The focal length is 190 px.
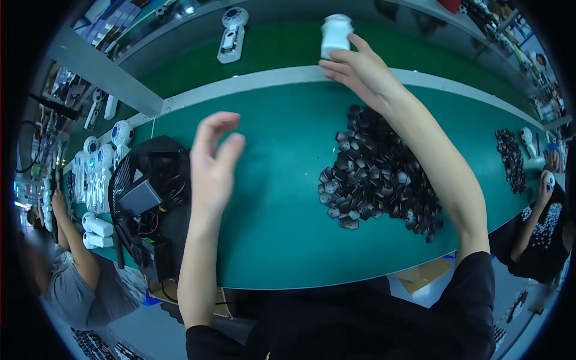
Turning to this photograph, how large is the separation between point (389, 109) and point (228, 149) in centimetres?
18.9

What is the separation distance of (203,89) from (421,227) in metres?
0.488

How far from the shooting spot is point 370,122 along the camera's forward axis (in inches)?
10.69

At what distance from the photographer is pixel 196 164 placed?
0.178 meters

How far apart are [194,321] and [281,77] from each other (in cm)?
45.5

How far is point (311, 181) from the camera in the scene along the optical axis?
278mm

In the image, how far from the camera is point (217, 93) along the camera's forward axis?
29.9 cm

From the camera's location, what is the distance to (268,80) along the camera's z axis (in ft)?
0.979

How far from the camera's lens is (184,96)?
0.303 m

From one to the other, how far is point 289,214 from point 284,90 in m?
0.211

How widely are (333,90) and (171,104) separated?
33.5cm

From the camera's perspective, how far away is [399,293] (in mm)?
646

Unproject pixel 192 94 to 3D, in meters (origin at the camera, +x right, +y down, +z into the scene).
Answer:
(-0.220, -0.183, 0.303)

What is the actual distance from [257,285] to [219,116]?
0.857ft

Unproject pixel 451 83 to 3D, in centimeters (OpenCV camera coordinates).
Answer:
(38.4, -25.3, 29.4)

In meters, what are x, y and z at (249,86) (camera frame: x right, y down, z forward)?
(-0.093, -0.178, 0.299)

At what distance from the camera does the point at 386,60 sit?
301 millimetres

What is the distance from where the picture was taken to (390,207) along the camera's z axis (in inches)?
10.42
